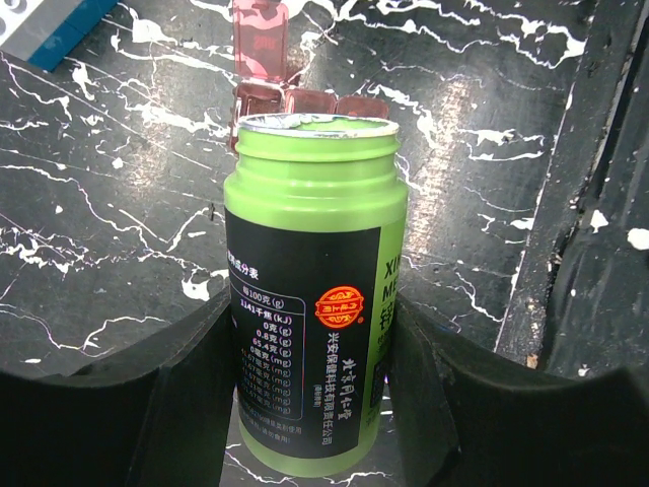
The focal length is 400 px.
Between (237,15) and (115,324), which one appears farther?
(115,324)

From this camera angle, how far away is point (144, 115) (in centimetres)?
24.0

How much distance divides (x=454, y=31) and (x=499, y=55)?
0.097ft

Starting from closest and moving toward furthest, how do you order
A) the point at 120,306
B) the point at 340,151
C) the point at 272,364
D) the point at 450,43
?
the point at 340,151 < the point at 272,364 < the point at 450,43 < the point at 120,306

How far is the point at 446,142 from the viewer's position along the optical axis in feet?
0.778

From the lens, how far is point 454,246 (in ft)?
0.800

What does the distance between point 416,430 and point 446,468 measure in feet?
0.062

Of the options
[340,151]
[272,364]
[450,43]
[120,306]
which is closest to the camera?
[340,151]

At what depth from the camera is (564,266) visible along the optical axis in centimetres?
24.9

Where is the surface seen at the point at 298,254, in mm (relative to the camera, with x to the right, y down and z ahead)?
(-4, 2, 90)

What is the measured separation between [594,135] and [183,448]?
274mm

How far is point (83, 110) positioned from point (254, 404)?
21.9cm

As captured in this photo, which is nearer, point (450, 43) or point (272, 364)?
point (272, 364)

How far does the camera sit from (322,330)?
0.323 feet

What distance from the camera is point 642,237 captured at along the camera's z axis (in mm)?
243

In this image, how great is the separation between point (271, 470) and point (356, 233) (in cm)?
23.5

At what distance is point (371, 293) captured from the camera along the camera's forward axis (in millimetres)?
99

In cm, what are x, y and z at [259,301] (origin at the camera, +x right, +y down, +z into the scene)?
(-1.5, 1.4, 10.0)

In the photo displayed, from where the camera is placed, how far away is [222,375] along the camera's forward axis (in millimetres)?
110

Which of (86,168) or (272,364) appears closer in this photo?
(272,364)

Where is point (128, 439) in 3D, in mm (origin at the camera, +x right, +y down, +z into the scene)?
(-29, 30, 60)

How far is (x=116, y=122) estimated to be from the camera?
0.791ft

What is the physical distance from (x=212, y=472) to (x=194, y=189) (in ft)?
0.582
